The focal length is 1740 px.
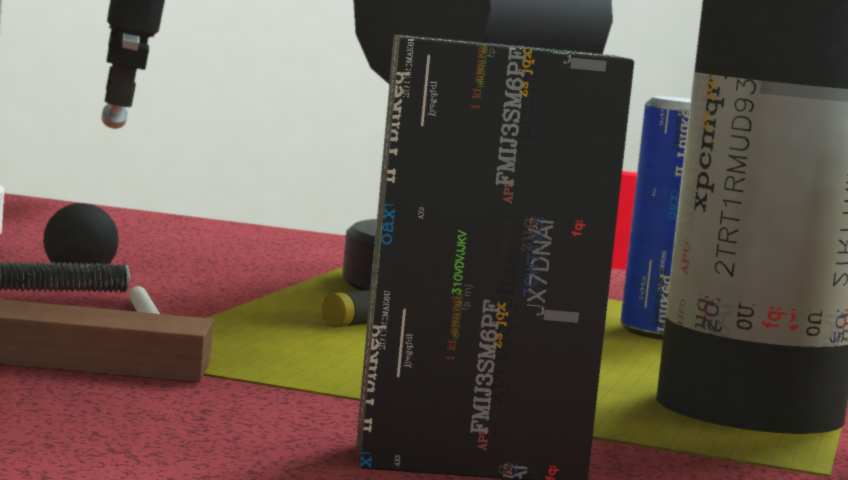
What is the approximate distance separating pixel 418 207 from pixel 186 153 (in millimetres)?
3743

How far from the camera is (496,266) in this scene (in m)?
0.650

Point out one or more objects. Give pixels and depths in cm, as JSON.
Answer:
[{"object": "ball", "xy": [81, 235], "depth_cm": 98.2}]

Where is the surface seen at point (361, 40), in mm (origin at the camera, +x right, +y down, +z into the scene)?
(-37, -119, 1041)

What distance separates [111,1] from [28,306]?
488 mm

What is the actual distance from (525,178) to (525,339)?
0.200 feet

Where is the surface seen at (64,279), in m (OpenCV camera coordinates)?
(-0.191, 0.021, 0.923)

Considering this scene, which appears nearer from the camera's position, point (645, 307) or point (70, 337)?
point (70, 337)

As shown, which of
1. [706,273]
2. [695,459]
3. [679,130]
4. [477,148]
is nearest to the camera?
[477,148]

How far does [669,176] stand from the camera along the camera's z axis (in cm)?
96.2

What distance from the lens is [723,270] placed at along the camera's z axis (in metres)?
0.776

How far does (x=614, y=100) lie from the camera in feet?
2.113

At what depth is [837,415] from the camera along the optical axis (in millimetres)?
793

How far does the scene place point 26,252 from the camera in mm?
1071

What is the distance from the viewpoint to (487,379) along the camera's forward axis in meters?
0.656

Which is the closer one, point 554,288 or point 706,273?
point 554,288

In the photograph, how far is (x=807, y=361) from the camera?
775 millimetres

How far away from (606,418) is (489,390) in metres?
0.132
